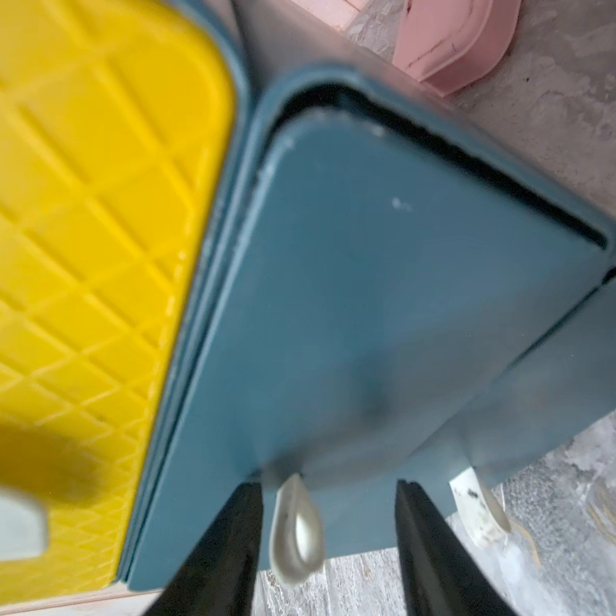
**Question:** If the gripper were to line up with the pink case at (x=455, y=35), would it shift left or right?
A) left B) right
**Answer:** B

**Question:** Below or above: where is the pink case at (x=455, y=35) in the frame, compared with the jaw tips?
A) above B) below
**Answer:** A

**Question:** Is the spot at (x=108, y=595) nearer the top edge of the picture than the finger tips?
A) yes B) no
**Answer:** B

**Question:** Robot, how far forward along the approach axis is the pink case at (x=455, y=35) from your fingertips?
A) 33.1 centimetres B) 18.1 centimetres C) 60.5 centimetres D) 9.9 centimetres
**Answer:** B

